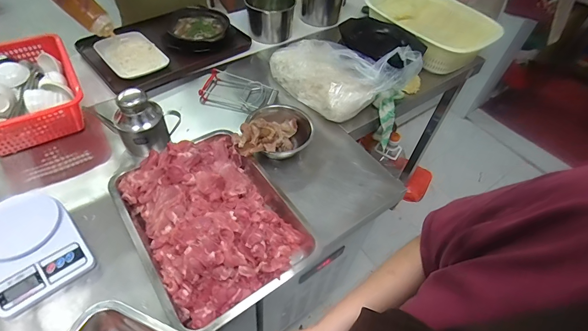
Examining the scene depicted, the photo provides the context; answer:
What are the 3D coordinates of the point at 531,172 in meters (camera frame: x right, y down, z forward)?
(1.278, 0.038, 1.800)

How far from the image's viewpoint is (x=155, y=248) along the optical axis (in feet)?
1.801

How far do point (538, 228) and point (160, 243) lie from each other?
1.670 feet

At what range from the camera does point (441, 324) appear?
225mm

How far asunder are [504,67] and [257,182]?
227.8 centimetres

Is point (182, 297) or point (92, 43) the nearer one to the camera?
point (182, 297)

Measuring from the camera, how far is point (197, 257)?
0.481 meters

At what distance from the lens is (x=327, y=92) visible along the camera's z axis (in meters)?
0.802

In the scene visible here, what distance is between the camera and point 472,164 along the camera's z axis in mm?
1772

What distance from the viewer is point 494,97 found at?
207.5 centimetres

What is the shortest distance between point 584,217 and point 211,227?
45.2cm

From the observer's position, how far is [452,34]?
0.944m

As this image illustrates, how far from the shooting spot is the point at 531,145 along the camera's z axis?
1.826 meters

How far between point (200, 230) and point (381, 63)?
22.04 inches

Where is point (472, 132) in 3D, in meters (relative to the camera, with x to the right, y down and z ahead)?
(0.951, -0.175, 1.784)

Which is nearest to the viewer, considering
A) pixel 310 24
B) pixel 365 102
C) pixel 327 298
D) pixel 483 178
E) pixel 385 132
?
pixel 365 102

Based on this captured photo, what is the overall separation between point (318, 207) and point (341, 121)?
0.833ft

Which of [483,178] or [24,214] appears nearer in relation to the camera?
[24,214]

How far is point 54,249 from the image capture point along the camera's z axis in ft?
1.778

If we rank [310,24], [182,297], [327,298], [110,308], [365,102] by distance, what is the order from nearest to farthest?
[110,308], [182,297], [365,102], [310,24], [327,298]

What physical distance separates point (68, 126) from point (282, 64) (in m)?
0.500

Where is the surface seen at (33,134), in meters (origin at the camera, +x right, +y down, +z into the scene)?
(-0.513, -0.062, 0.658)

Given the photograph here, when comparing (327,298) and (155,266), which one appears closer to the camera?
(155,266)
